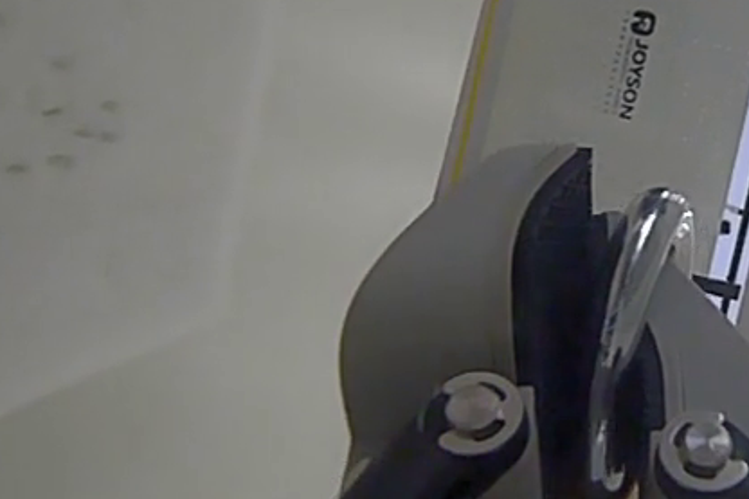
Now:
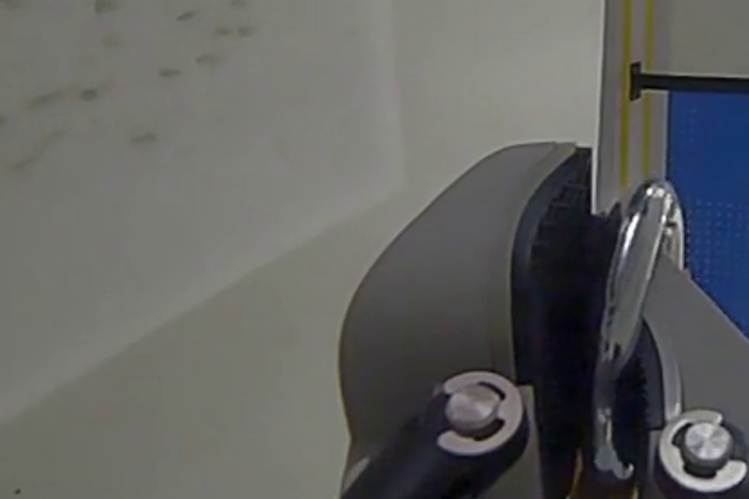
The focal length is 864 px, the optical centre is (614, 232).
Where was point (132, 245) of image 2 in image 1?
out of view
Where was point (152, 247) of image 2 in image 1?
out of view
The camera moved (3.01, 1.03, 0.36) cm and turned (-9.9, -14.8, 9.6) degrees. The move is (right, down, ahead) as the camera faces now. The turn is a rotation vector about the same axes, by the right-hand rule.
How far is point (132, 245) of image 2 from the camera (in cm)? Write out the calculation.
Same point in image 1: out of view, so can't triangulate
Depth by eye ≈ 25.0 cm
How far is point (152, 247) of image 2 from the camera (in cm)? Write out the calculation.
Same point in image 1: out of view, so can't triangulate
Depth by eye ≈ 25.7 cm
